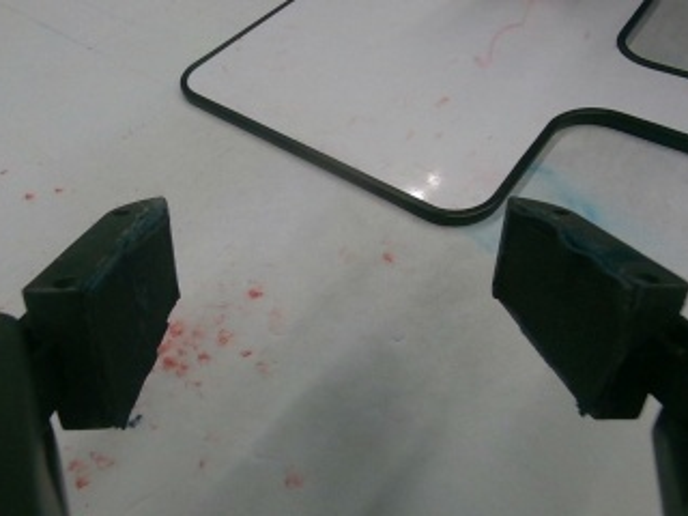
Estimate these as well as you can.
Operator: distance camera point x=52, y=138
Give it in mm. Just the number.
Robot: 203
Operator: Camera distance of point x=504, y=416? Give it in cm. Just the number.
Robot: 12.7
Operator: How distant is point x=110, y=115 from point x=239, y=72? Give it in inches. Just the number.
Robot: 2.5
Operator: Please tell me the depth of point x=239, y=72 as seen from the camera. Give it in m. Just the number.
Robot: 0.221
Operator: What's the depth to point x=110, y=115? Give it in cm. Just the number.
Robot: 21.1
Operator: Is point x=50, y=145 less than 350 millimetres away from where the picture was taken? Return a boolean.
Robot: True
